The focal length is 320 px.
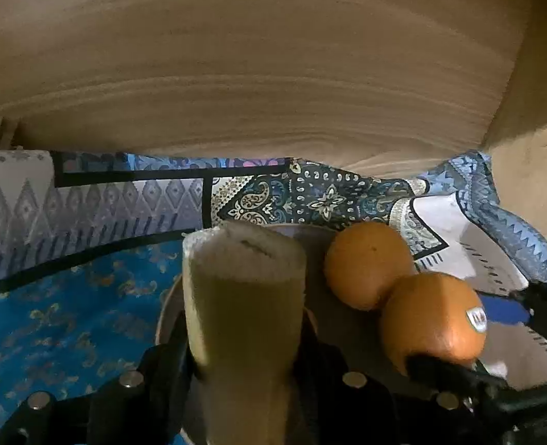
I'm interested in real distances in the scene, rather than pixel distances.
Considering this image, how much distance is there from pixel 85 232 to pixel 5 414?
12.7 centimetres

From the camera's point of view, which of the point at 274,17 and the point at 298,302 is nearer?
the point at 298,302

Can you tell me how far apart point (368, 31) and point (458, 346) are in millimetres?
228

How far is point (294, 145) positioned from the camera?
0.268 m

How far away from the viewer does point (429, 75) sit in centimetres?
26.4

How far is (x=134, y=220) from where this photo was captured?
0.203 m

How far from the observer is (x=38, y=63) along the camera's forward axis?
0.136 meters

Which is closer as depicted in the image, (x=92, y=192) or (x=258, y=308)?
(x=258, y=308)

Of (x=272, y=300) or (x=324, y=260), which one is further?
(x=324, y=260)

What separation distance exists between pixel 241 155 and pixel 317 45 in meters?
0.106

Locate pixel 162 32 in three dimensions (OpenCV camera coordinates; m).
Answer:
(-0.065, -0.119, 0.162)

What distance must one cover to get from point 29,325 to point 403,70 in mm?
341

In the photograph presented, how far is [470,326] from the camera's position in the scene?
0.135 metres

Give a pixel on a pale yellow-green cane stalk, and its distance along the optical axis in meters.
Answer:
[244, 334], 0.076 meters

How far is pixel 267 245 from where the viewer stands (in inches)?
3.39

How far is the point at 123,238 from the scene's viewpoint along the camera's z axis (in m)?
0.195

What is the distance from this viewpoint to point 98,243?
0.173 metres

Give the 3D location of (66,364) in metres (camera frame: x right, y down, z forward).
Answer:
(-0.121, 0.083, 0.144)
